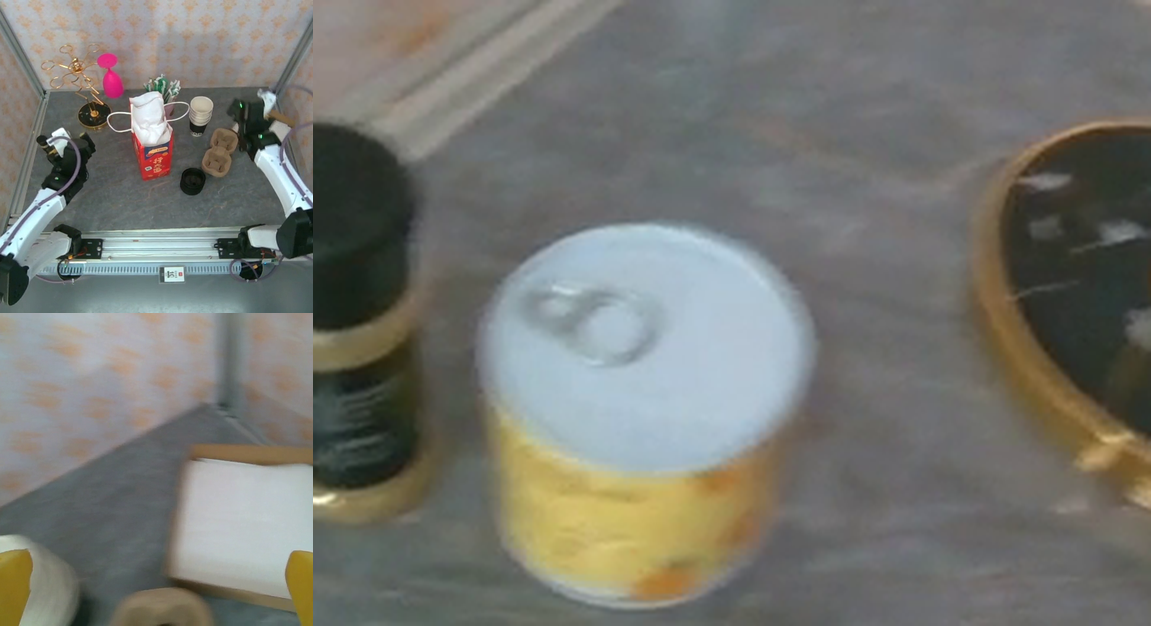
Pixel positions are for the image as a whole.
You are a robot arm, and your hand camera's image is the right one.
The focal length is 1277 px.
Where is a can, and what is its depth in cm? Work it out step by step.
Position in the image: (644, 408)
Edges: (573, 594), (685, 227)
Apparent span = √((685 − 573)² + (594 − 227)²) = 384 px
Physical span ≈ 9.5 cm
Depth = focal length × physical span / apparent span = 1277 × 9.5 / 384 = 31.6 cm
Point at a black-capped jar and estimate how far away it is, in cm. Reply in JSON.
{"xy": [321, 323], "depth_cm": 26.5}
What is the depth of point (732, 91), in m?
0.46
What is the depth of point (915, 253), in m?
0.42
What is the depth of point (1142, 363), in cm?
37.8
